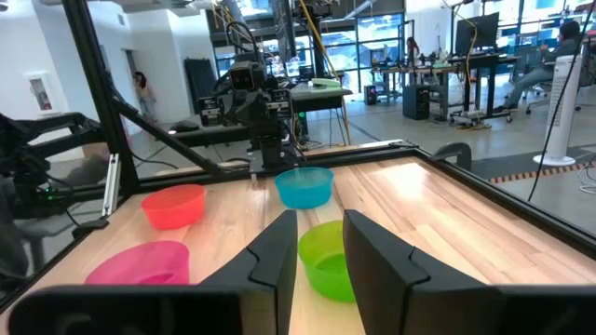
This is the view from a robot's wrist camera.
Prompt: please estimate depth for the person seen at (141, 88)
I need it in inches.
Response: About 215.9in from the camera.

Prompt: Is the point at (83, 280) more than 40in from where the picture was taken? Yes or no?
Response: no

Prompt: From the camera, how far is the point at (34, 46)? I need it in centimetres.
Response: I'd say 443.6cm.

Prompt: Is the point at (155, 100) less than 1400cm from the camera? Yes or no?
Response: yes

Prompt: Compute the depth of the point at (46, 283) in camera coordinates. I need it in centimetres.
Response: 42.8cm or so.

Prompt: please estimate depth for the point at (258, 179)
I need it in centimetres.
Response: Roughly 74.7cm.

